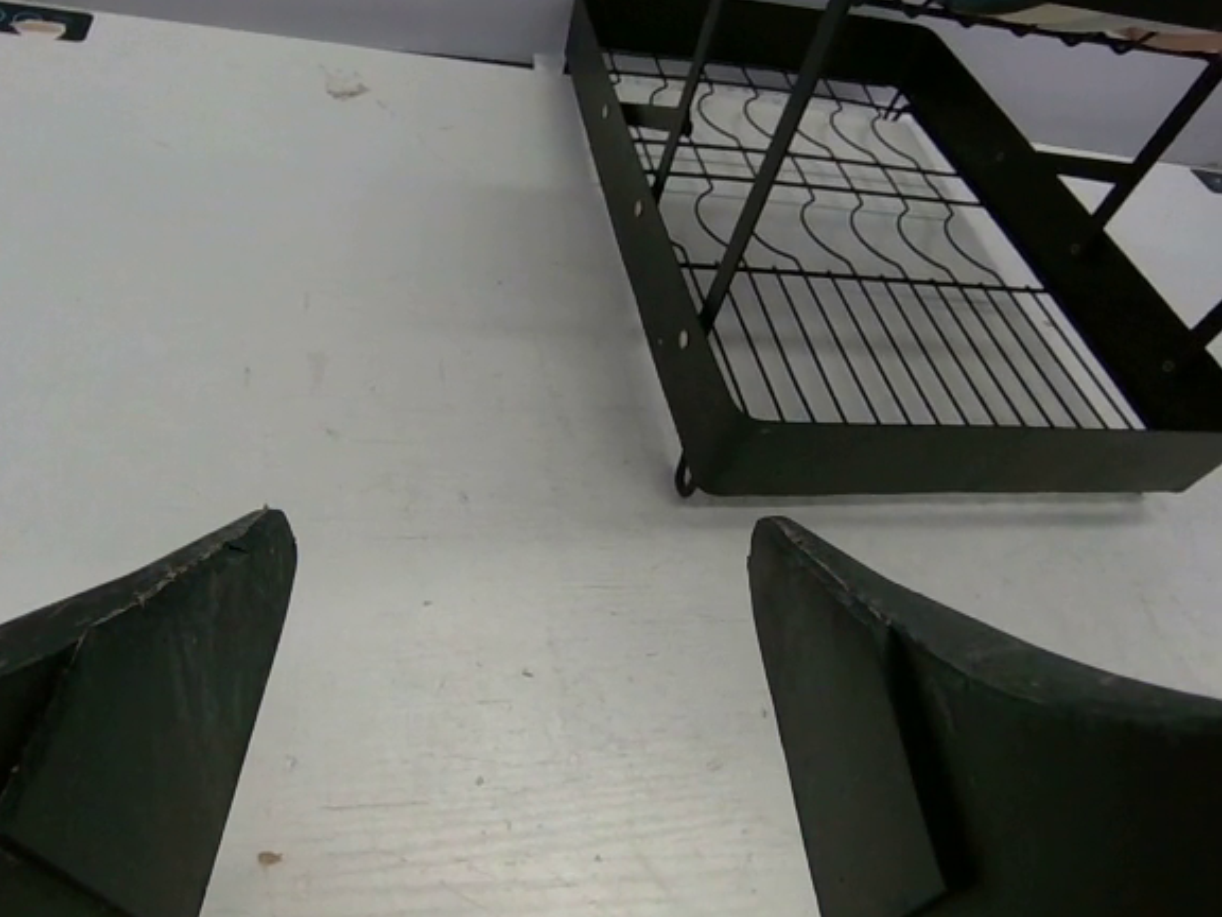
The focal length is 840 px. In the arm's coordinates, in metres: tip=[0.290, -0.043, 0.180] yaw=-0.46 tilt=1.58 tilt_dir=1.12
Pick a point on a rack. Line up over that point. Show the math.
Rack: pixel (885, 304)
Where the gripper would land: (414, 810)
Gap right in the image ≈ 0.246 m
Gap up in the image ≈ 0.301 m
Image right, in the arm's axes = (cos(yaw), sin(yaw)) = (cos(-0.46), sin(-0.46)) = (0.896, -0.444)
Image up, in the arm's axes = (-sin(yaw), cos(yaw)) = (0.444, 0.896)
Move = gap right × image right + gap up × image up = 0.246 × (0.896, -0.444) + 0.301 × (0.444, 0.896) = (0.354, 0.160) m
Target = tip + move = (0.290, -0.043) + (0.354, 0.160) = (0.644, 0.117) m
Distance to move = √(0.354² + 0.160²) = 0.388 m
Lined up already (within 0.02 m)? 0.388 ≥ 0.02, so no
